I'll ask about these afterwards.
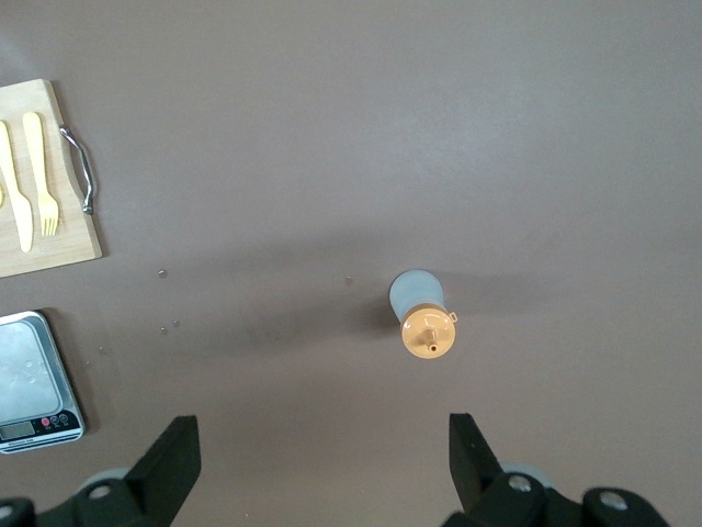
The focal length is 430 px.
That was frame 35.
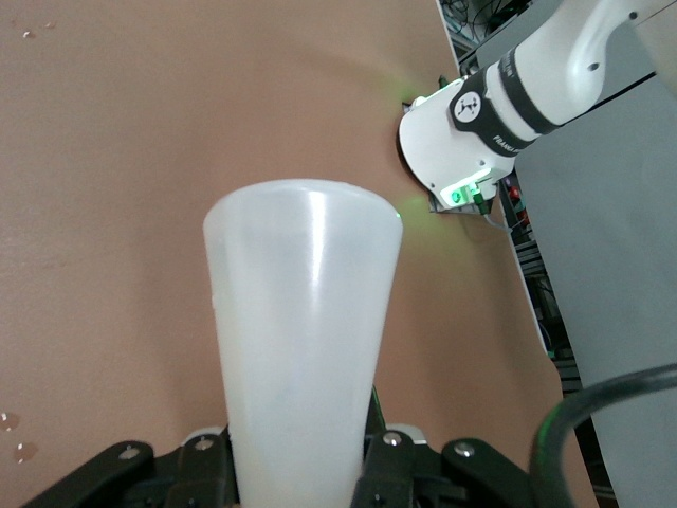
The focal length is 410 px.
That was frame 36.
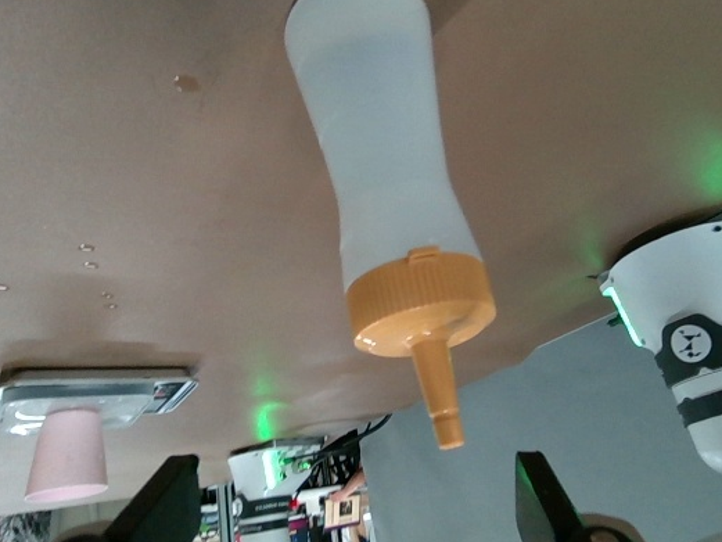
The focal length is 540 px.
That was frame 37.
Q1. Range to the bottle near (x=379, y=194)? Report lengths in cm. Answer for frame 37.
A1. 19.4 cm.

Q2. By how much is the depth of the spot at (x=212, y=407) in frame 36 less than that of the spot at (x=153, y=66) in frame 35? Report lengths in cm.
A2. 20.0 cm.

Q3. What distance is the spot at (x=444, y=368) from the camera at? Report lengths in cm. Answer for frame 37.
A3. 18.8 cm.

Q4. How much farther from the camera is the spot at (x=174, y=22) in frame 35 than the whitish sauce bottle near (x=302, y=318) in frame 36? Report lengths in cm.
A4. 41.2 cm.

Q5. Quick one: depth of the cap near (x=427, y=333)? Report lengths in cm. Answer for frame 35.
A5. 42.0 cm.

